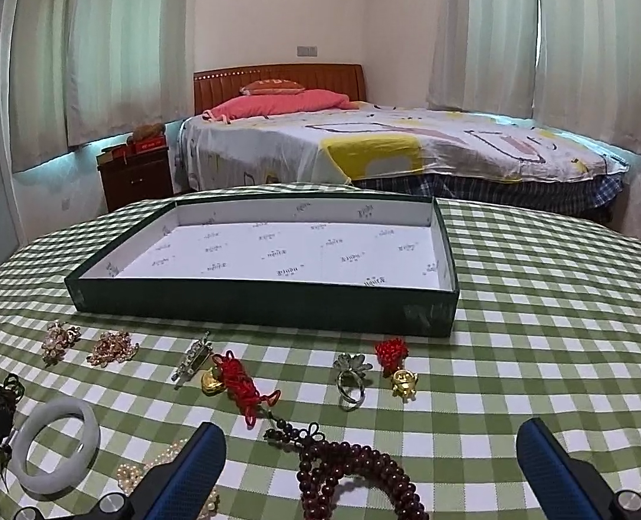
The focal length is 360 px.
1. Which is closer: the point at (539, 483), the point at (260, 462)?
Should be the point at (539, 483).
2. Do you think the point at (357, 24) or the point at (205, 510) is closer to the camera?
The point at (205, 510) is closer to the camera.
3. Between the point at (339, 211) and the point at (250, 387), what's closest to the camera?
The point at (250, 387) is the nearer one.
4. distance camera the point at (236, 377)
Roughly 18.8 centimeters.
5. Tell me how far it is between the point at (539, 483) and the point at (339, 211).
It's about 36.3 centimeters.
